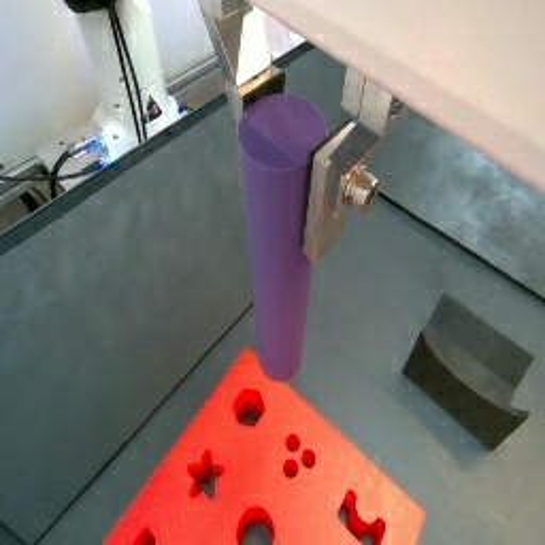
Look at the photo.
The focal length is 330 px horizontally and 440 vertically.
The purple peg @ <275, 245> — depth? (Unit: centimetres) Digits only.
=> 14.4
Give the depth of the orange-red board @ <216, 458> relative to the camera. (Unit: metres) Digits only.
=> 0.348
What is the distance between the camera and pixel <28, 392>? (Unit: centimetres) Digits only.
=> 35.0
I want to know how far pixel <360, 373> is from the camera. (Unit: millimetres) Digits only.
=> 450
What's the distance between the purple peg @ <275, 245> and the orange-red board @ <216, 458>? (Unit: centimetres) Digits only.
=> 26.1
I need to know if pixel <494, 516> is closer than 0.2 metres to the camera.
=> no
